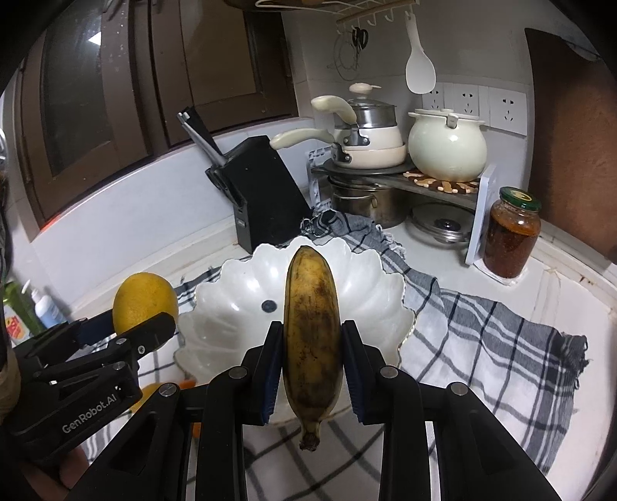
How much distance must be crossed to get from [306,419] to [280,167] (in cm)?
43.3

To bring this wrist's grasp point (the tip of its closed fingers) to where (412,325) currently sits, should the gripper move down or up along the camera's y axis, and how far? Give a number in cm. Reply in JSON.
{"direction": "down", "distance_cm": 2.4}

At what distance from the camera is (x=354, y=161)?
0.445 m

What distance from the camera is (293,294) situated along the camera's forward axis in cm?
11.6

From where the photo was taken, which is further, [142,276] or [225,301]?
[225,301]

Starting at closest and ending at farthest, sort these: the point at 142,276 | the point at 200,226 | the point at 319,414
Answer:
the point at 319,414 < the point at 142,276 < the point at 200,226

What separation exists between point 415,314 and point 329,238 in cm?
29.7

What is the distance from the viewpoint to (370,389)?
0.070 meters

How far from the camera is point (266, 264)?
1.230 feet

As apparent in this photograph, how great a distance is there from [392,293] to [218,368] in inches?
9.16

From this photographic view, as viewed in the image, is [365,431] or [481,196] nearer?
[365,431]

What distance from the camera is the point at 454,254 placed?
0.408 metres

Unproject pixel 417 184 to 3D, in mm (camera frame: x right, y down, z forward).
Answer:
(183, -140, 368)

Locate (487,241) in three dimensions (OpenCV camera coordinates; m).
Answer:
(0.313, -0.042, 0.339)

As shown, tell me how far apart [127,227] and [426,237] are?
2.119ft

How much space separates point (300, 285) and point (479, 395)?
241 millimetres

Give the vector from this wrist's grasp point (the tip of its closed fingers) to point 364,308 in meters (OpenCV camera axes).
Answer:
(0.071, 0.023, 0.185)

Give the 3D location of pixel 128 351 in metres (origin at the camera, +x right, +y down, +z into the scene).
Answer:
(-0.097, 0.046, 0.092)

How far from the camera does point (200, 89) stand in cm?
40.4

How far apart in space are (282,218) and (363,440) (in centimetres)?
41.9

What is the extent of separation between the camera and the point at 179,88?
369 millimetres

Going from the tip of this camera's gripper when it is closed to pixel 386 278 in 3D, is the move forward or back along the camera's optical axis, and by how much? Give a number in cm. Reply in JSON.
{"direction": "forward", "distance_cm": 16.8}

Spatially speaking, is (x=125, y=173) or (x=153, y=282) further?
(x=125, y=173)

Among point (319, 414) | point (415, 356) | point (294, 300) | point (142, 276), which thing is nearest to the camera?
point (319, 414)

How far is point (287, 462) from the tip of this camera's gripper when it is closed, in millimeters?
170

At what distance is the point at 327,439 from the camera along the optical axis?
0.639 feet

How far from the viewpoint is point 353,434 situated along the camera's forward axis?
0.195 metres
